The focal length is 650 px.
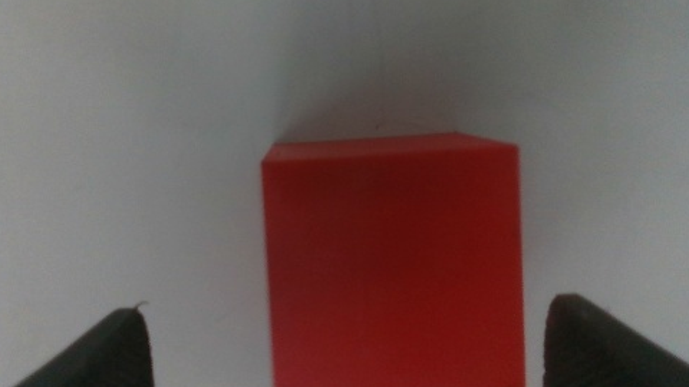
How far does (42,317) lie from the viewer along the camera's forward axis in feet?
0.556

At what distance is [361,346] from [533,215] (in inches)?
2.76

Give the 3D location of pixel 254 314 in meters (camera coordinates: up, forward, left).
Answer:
(-0.032, 0.173, 0.024)

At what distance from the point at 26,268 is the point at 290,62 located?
3.39 inches

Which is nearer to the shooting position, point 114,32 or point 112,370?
point 112,370

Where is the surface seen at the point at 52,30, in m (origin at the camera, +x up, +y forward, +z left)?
(0.040, 0.159, 0.072)

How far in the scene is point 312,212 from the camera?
12.1 cm

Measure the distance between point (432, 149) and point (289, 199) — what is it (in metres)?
0.029

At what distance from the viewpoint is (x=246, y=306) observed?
0.172 m

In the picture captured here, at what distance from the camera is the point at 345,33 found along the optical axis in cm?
16.2

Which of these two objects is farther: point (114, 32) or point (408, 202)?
point (114, 32)

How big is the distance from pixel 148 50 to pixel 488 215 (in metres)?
0.093

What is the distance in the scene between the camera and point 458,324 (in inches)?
4.91

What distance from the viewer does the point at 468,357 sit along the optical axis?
0.413 ft

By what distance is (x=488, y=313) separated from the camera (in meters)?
0.125

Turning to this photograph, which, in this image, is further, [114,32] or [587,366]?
[114,32]

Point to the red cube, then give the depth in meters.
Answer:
[394, 268], 0.123 meters

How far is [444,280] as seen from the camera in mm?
124
